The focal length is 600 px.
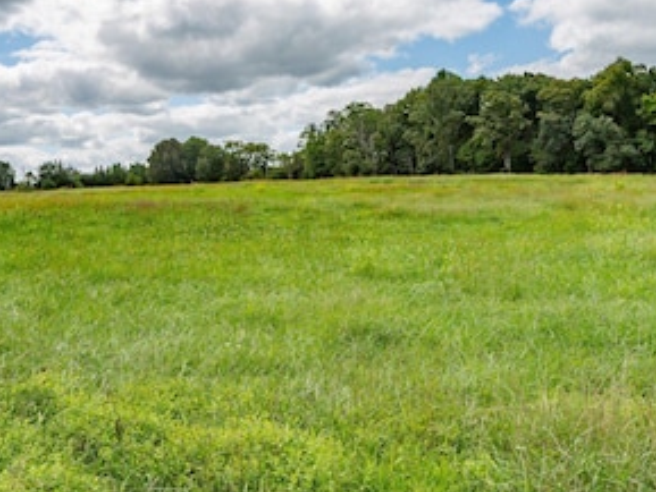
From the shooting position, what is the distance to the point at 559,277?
382 inches

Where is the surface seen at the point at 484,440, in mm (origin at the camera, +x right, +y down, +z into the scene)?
(988, 1236, 4146)

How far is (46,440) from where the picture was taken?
4.04 meters

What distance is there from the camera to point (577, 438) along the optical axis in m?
4.03

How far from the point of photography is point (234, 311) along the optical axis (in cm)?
784

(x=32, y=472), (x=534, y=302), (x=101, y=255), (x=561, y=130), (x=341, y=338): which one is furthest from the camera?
(x=561, y=130)

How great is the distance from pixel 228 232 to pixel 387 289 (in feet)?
26.7

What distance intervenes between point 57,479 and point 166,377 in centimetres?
193

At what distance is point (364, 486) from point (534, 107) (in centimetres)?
8332

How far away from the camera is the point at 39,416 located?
14.5 feet

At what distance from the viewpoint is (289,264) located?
11538 mm

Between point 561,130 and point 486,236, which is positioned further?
point 561,130

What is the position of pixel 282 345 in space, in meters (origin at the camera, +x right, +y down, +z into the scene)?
(-0.50, 1.01, 6.36)

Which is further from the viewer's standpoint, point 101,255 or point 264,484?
point 101,255

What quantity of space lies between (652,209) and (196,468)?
19.4 meters

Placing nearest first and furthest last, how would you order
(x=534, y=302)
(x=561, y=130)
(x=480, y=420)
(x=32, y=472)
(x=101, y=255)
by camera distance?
1. (x=32, y=472)
2. (x=480, y=420)
3. (x=534, y=302)
4. (x=101, y=255)
5. (x=561, y=130)

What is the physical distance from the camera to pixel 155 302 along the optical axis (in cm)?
850

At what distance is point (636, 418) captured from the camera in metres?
4.28

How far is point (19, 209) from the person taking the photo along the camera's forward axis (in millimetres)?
22824

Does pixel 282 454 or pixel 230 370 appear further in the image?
pixel 230 370

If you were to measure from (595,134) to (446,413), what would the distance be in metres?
68.1

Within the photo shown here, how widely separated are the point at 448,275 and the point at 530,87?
77059 mm

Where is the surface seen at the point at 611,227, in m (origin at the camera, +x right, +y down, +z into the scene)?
(6.90, -0.54, 15.46)
